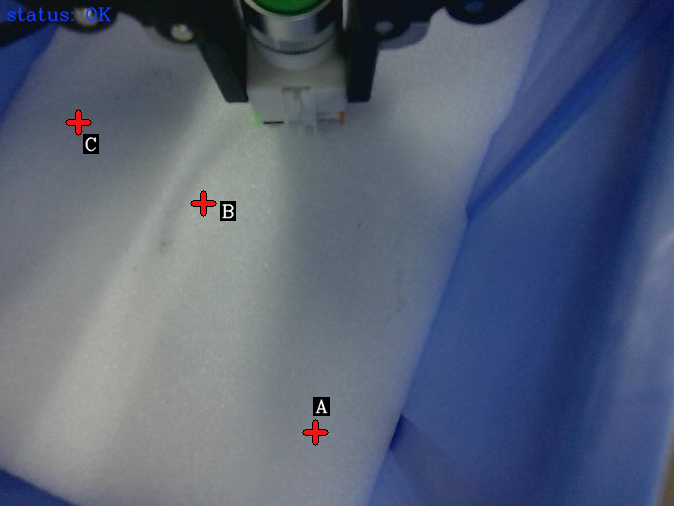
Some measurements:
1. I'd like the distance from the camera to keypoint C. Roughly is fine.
19 centimeters
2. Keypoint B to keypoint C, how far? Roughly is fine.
6 centimeters
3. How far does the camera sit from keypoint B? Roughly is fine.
18 centimeters
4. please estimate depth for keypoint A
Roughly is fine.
17 centimeters
